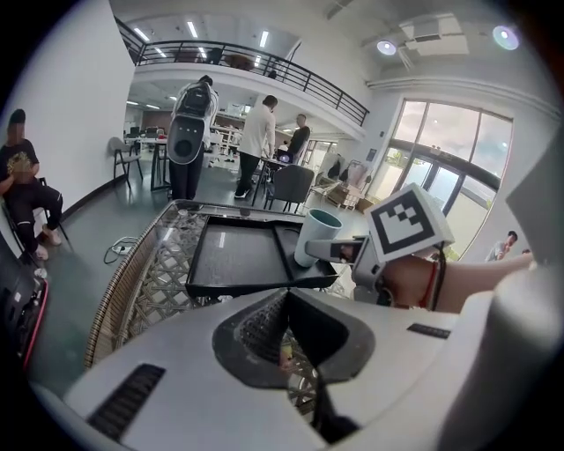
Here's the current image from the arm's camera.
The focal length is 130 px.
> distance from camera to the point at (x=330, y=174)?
485.6 cm
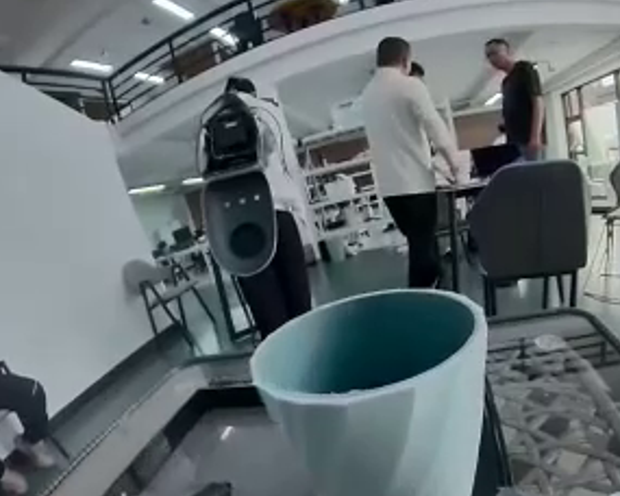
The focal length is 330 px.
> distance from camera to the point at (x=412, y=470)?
8.3 cm
